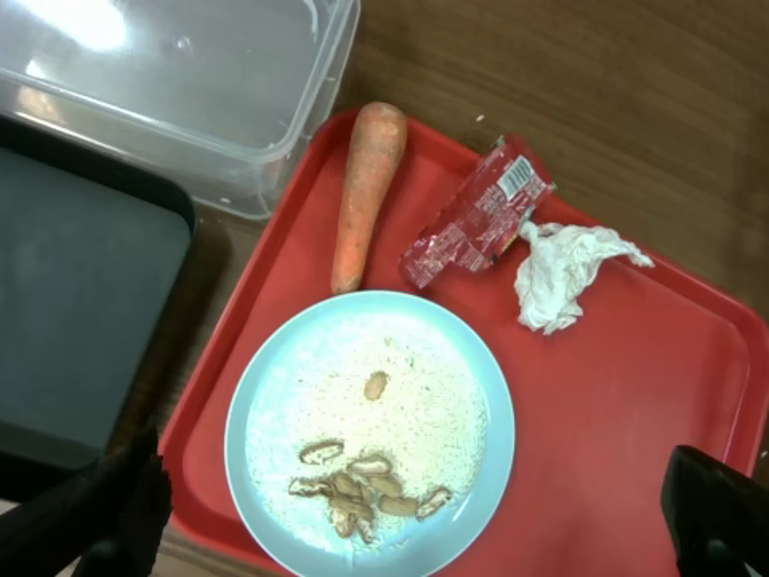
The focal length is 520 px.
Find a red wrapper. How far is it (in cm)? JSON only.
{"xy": [470, 233], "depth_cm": 35.4}
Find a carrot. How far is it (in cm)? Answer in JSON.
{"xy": [377, 137], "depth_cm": 33.0}
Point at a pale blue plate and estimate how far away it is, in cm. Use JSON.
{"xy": [438, 539], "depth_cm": 33.9}
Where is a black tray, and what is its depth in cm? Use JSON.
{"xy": [50, 231], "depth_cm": 31.0}
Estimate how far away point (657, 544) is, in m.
0.39
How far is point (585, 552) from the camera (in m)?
0.38
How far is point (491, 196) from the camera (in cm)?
36.0
